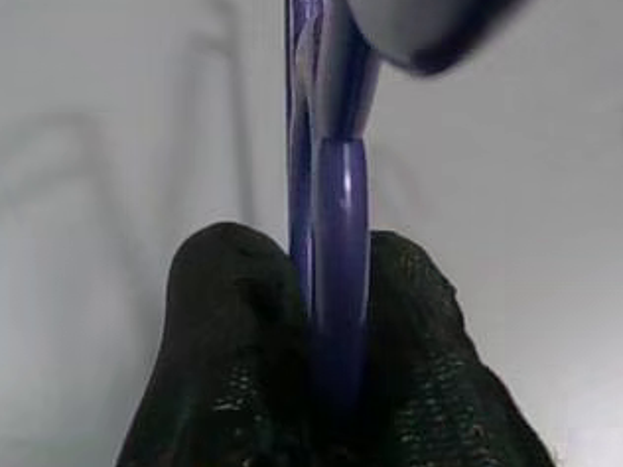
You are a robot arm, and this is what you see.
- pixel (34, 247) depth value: 0.208 metres
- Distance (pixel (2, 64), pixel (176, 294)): 0.219 metres
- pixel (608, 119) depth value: 0.310 metres
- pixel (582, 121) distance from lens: 0.306 metres
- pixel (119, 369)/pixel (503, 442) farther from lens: Pixel (119, 369)
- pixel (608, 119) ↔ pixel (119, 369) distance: 0.212 metres
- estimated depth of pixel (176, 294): 0.076 metres
